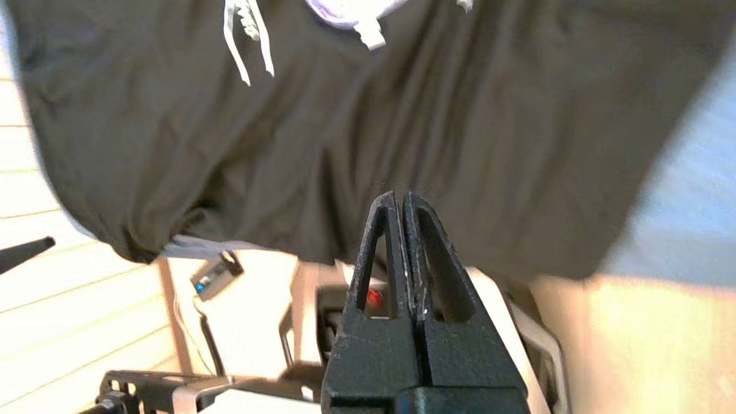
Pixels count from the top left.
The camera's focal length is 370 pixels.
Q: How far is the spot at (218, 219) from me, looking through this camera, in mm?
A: 357 mm
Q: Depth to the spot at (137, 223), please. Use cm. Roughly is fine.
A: 43 cm
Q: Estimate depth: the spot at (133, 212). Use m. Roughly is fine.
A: 0.42 m
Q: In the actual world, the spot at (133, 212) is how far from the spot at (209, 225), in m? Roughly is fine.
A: 0.12 m
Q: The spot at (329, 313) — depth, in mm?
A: 820 mm
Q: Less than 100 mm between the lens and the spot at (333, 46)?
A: no
